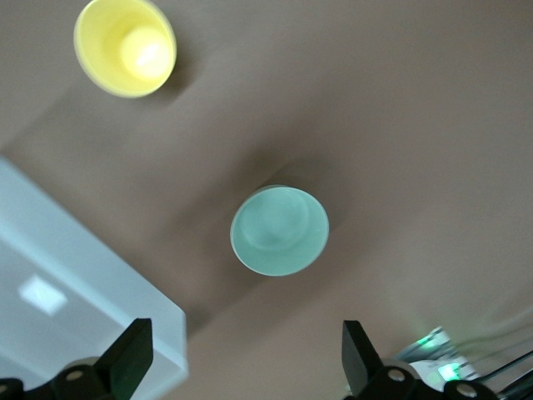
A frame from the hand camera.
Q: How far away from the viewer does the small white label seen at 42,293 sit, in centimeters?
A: 41.9 cm
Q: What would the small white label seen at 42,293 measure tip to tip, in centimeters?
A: 5.4 cm
